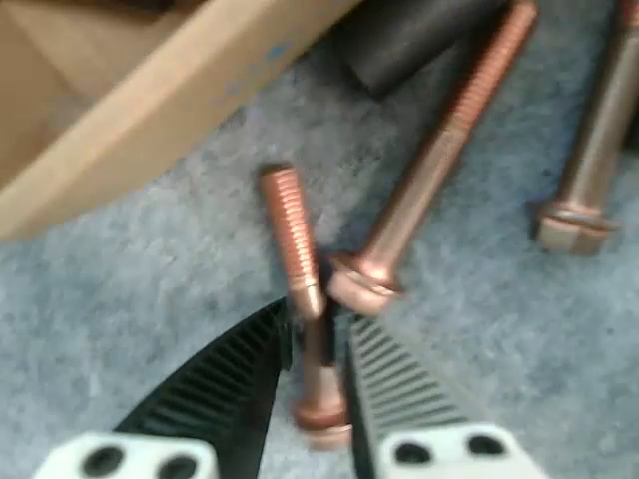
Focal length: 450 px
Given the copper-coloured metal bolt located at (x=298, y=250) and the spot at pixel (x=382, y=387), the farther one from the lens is the copper-coloured metal bolt located at (x=298, y=250).
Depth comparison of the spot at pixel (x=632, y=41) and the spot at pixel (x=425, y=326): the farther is the spot at pixel (x=425, y=326).
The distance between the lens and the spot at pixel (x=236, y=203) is 4.7 in.
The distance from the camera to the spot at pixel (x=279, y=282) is 4.9 in.
